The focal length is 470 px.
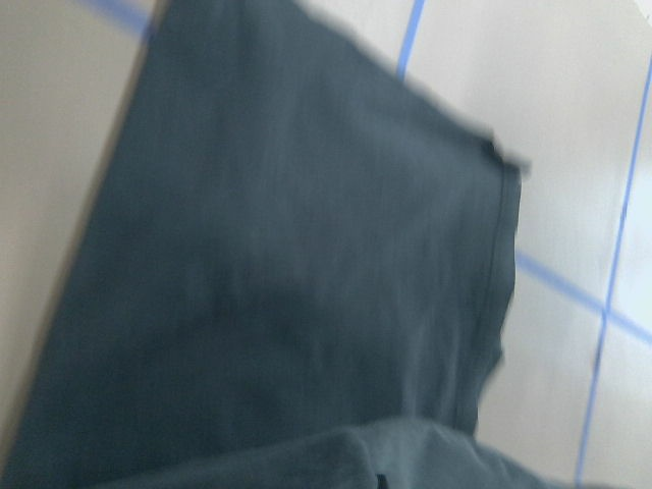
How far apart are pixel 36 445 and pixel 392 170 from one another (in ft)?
0.951

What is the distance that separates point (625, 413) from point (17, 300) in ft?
2.210

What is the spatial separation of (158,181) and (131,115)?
0.126ft

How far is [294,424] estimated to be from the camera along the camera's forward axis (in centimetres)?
32.5

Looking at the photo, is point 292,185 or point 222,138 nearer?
point 222,138

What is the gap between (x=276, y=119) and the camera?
31.5 cm

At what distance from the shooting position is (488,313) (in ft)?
1.429

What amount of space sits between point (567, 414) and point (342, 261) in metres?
0.356

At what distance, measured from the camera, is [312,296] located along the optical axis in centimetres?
33.3

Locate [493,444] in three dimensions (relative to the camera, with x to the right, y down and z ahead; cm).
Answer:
(15.9, 18.8, 45.2)

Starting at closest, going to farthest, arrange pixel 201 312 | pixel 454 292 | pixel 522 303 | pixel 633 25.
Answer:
pixel 201 312
pixel 454 292
pixel 522 303
pixel 633 25

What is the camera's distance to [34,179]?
240 mm

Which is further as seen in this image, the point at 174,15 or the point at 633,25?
the point at 633,25

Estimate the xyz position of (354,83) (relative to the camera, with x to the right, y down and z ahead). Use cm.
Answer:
(2.0, -12.2, 35.3)

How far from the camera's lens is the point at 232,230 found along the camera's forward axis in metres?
0.300

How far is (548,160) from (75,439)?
1.603 feet

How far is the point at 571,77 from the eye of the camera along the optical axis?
52.9 centimetres

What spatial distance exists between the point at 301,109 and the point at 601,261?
437 mm

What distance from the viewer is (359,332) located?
35.6 centimetres

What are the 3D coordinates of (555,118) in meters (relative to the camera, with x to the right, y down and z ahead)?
(0.248, -0.139, 0.512)

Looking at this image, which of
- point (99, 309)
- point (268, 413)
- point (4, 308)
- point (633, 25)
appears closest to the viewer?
point (4, 308)

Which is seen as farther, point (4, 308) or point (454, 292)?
point (454, 292)

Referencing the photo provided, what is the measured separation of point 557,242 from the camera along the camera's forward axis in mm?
514
